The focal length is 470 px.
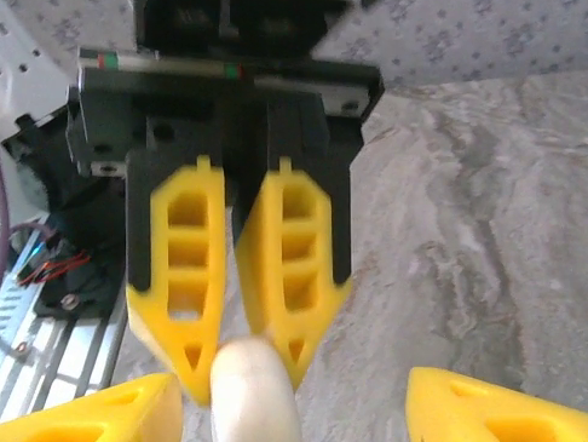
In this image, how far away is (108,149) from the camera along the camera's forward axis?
148 mm

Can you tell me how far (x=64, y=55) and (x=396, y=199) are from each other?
1.694 ft

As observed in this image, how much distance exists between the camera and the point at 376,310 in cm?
39.2

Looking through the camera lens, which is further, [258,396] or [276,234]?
[276,234]

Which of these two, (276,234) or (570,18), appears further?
(570,18)

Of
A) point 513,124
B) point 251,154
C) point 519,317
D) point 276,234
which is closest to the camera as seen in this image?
point 276,234

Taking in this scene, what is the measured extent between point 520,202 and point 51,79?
0.440 metres

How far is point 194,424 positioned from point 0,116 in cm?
27.0

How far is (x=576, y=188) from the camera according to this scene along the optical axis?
47.9cm

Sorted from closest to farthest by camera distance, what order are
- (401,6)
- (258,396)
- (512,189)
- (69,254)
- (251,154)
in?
(258,396) < (251,154) < (69,254) < (512,189) < (401,6)

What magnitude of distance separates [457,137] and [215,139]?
1.594ft

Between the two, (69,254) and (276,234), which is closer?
(276,234)

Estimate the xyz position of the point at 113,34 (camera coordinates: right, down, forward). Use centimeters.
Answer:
(-25.2, -26.0, 64.9)

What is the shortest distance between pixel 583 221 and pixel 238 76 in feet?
1.388

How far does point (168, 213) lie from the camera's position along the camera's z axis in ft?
0.410

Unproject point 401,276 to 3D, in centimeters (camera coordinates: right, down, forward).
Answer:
(9.4, 4.9, 41.5)

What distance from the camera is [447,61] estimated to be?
692 millimetres

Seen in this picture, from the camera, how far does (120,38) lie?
0.654 m

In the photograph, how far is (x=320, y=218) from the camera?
0.449 feet

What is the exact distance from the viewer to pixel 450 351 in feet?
1.179

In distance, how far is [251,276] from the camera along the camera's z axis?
0.149 metres

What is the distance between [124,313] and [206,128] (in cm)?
32.6

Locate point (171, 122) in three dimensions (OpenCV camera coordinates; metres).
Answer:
(-0.034, -0.027, 0.130)
